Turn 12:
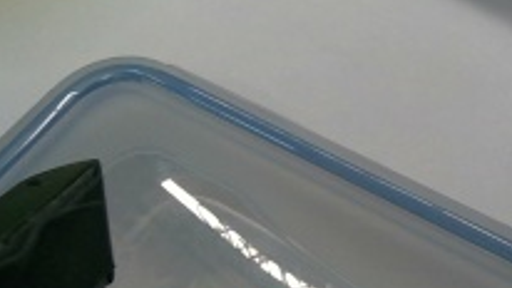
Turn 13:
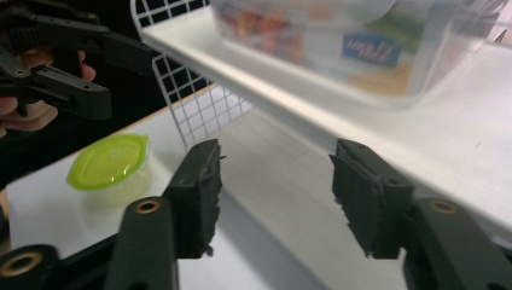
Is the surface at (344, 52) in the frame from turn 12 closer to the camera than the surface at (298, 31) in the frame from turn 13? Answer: No
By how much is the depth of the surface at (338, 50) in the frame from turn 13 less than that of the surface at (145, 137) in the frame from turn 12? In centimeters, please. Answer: 6.8 cm
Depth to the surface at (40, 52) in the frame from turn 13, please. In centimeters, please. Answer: 21.0 cm
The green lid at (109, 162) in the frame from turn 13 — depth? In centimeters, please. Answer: 35.5 cm
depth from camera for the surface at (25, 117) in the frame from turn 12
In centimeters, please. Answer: 22.7 cm
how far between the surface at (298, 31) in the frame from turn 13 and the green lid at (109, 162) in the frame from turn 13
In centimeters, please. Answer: 31.1 cm
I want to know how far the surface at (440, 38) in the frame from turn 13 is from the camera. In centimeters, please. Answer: 11.7 cm
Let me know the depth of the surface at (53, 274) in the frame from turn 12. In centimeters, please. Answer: 7.7 cm
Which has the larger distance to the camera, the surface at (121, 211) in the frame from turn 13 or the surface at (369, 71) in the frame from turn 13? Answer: The surface at (121, 211) in the frame from turn 13
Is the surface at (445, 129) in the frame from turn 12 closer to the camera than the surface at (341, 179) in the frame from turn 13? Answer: No
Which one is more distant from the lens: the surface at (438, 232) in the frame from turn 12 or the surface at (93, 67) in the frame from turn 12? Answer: The surface at (93, 67) in the frame from turn 12
